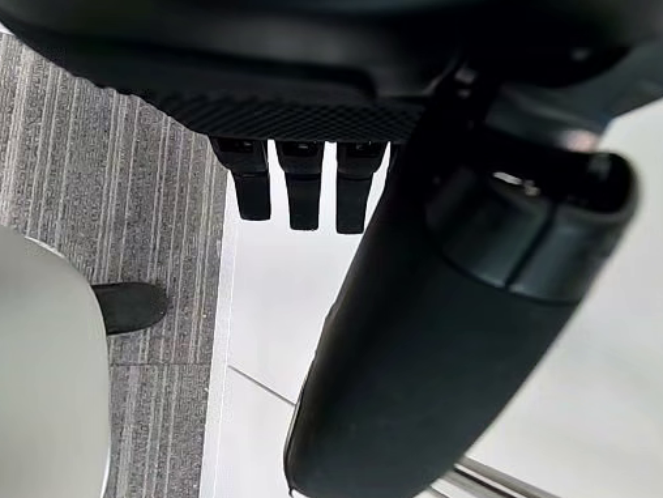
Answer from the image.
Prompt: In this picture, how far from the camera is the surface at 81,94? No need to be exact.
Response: 22 inches

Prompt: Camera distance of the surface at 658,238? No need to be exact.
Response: 4 inches

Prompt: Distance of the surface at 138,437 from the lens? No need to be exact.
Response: 21 inches

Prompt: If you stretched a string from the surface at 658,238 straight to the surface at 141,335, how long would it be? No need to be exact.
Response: 23 inches

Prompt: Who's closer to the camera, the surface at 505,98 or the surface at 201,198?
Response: the surface at 505,98

